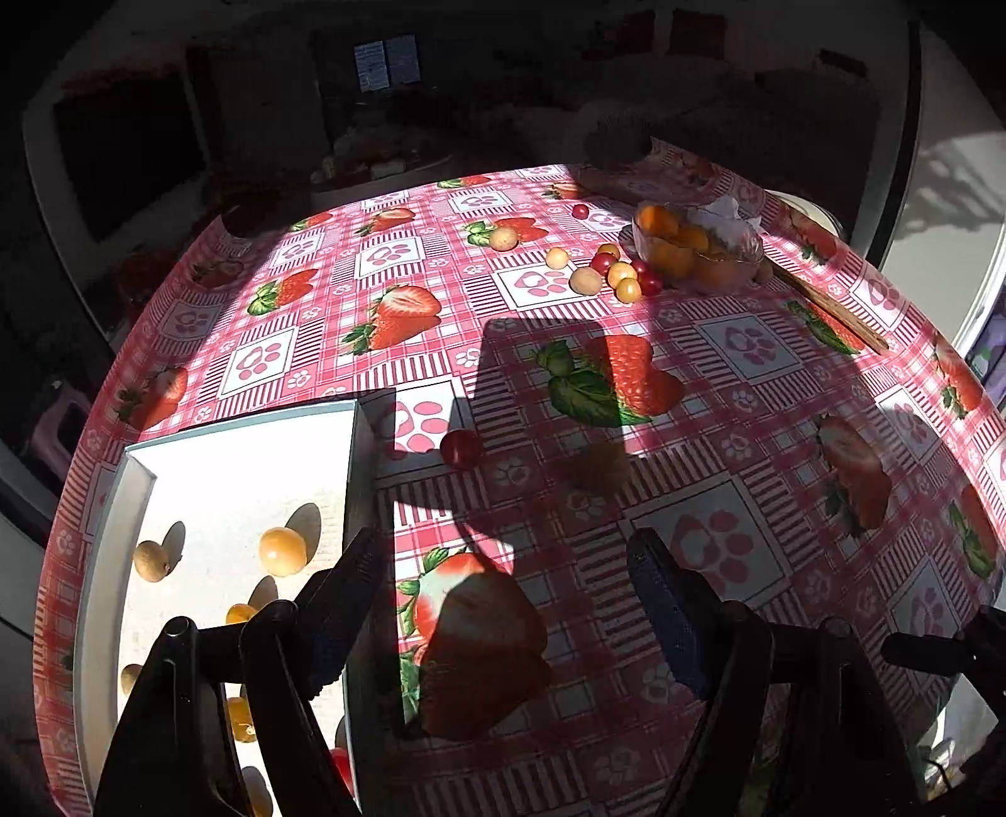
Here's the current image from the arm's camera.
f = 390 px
Input: If the red tomato at x=459, y=446 is to end up where the round brown fruit at x=281, y=545 is now, must it go right or left in the camera view?
Output: left
Input: Which thirds line could the round brown fruit at x=281, y=545 reach without crossing the centre of the frame: left or right?
Output: left
